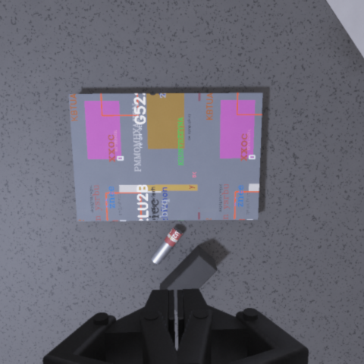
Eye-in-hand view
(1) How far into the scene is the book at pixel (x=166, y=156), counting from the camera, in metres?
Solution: Roughly 0.416 metres
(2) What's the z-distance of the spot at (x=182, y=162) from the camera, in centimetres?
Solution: Roughly 41.7 centimetres
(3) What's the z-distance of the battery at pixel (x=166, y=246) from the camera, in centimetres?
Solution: Roughly 44.4 centimetres
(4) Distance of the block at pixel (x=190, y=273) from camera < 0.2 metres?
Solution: No
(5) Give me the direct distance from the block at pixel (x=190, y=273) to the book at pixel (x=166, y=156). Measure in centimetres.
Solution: Roughly 14.3 centimetres
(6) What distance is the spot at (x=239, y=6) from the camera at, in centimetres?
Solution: Roughly 40.3 centimetres
